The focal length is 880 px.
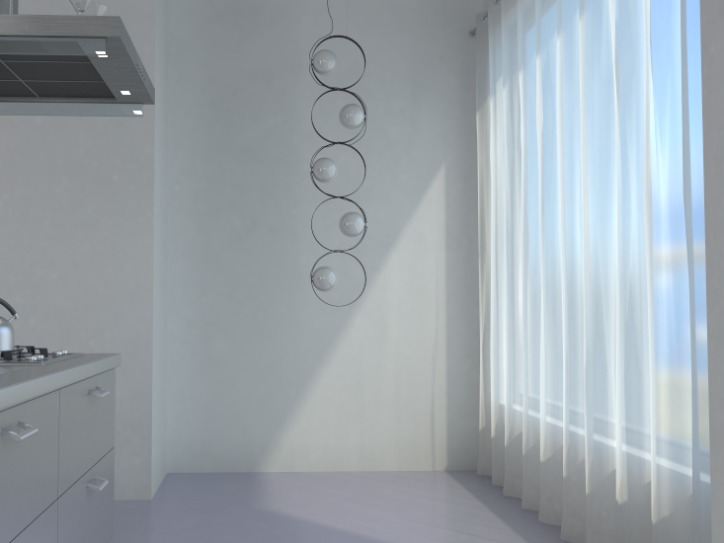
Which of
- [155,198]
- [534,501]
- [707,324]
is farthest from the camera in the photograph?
[155,198]

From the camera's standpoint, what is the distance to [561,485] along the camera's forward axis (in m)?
4.49

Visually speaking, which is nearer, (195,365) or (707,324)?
(707,324)

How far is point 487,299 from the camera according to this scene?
5837 millimetres

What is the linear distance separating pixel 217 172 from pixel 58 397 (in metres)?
3.43

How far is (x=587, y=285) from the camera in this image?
3970 millimetres

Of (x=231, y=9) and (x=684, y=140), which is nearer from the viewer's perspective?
(x=684, y=140)

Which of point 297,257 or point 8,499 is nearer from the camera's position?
point 8,499

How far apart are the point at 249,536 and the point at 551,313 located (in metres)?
1.89

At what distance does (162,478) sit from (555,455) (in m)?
2.56

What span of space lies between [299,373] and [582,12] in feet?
10.1

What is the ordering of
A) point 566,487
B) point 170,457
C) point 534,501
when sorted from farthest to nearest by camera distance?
point 170,457 → point 534,501 → point 566,487

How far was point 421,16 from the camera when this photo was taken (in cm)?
625

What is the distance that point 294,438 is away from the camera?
6010 millimetres

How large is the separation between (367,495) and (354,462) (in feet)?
2.59

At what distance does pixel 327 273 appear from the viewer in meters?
5.35

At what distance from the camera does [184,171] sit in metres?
6.00

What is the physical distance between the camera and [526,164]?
16.1 feet

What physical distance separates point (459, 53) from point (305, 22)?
1.11m

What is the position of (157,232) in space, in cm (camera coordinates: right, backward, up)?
(-125, -529, 24)

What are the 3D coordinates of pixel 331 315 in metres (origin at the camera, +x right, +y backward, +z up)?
(-0.21, -6.07, -0.30)

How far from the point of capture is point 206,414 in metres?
5.95

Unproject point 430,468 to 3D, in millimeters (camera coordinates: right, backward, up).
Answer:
(468, -6105, -1362)
